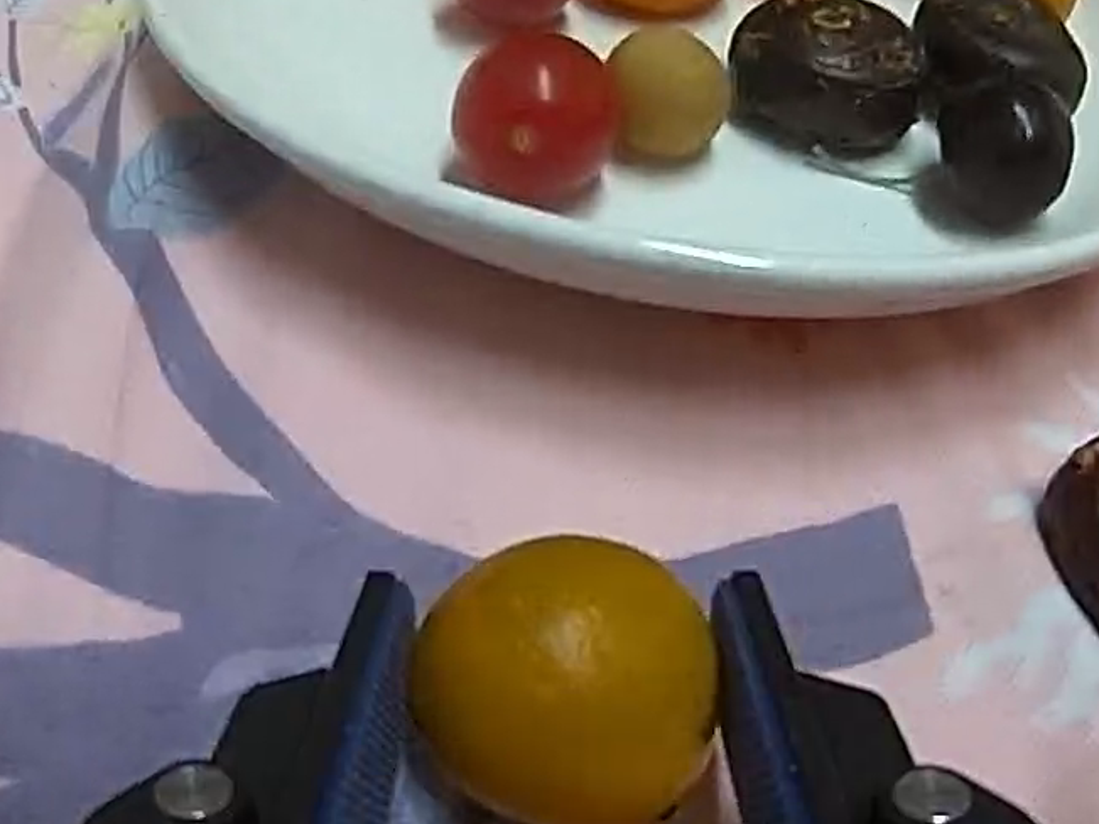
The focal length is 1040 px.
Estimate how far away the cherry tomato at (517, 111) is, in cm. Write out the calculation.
Real span ≈ 2.8 cm
Opposite edges: (455, 96), (615, 136)
Apparent span = √((615 − 455)² + (136 − 96)²) = 165 px
Distance = focal length × real span ÷ apparent span = 1040 × 2.8 ÷ 165 = 17.6 cm
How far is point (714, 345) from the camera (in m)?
0.18
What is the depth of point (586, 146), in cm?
17.2
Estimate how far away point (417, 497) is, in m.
0.15
